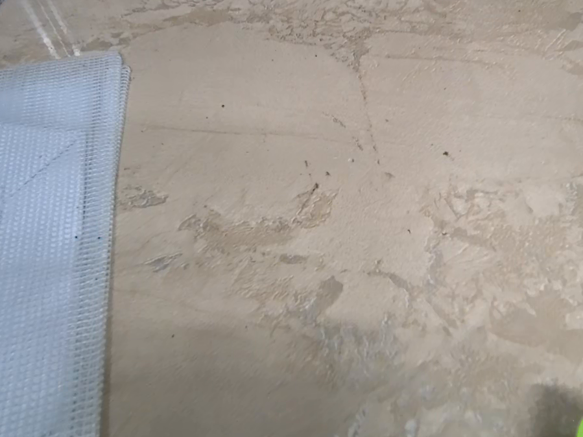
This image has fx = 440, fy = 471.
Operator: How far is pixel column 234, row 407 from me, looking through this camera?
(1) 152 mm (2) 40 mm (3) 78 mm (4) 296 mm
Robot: 1
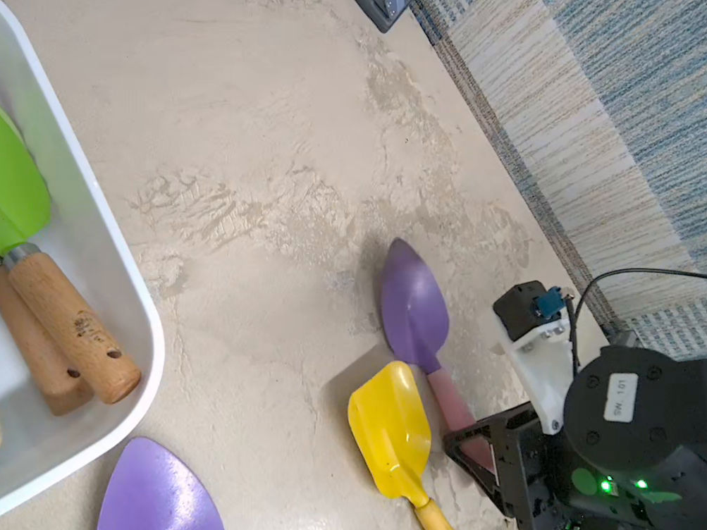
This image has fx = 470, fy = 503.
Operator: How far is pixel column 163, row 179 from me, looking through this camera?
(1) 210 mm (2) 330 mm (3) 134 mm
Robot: 2
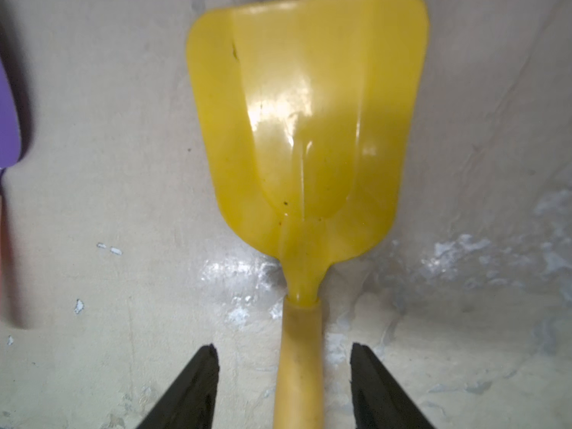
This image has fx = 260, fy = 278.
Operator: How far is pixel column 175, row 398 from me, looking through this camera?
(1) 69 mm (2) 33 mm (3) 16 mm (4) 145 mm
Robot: 1
